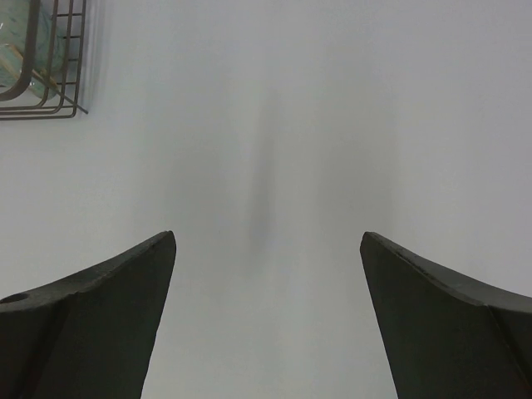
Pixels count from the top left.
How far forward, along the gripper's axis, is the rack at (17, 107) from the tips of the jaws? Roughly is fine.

Approx. 0.24 metres.

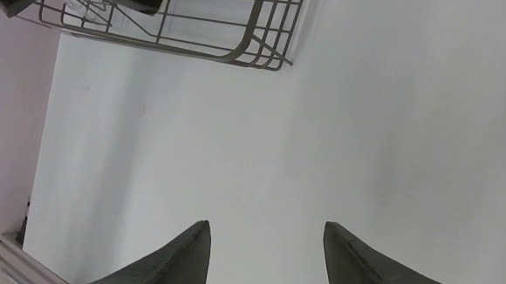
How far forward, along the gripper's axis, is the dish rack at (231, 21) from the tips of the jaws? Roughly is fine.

Approx. 0.34 metres.

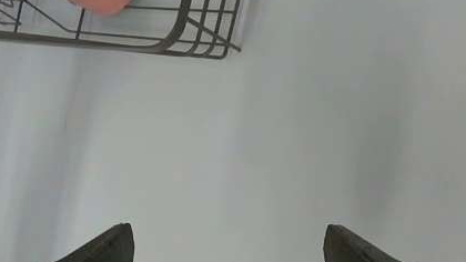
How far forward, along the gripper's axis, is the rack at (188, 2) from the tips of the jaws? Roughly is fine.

Approx. 0.22 metres.

